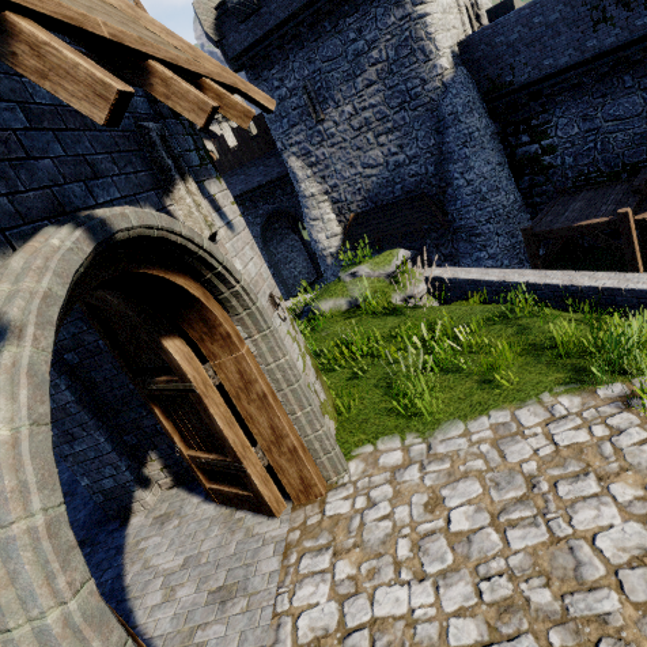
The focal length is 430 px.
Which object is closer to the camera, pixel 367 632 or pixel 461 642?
pixel 461 642

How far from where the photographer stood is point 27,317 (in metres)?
2.10

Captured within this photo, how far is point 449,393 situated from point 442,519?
7.01 feet

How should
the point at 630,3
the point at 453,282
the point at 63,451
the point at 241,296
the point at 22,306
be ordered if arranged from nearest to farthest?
1. the point at 22,306
2. the point at 241,296
3. the point at 63,451
4. the point at 453,282
5. the point at 630,3

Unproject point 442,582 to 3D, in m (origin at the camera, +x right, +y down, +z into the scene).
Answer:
(1.08, 2.30, 3.96)

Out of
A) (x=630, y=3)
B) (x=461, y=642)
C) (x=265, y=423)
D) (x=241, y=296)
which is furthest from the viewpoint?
(x=630, y=3)

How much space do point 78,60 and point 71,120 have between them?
1.68 m

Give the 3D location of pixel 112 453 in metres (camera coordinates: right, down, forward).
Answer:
(-3.05, 1.87, 6.66)

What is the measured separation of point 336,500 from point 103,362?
3.75 meters

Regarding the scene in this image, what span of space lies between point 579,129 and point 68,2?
18926 mm

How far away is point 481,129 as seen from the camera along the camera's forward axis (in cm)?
1705

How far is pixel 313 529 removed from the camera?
17.0 feet

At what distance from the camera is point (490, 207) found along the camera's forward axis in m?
17.8

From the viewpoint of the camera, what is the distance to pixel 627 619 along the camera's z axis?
3.11 m

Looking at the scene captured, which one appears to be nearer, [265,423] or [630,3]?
[265,423]

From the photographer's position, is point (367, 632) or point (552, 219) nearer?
point (367, 632)

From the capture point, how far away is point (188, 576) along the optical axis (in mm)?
5399

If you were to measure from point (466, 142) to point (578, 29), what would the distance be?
5.13 metres

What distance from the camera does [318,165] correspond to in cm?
2198

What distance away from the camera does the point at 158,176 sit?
14.0 ft

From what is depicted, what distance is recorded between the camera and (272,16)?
61.2ft

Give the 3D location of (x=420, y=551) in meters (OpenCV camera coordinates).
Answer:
(0.97, 2.21, 4.32)

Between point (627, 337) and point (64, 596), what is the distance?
19.5ft
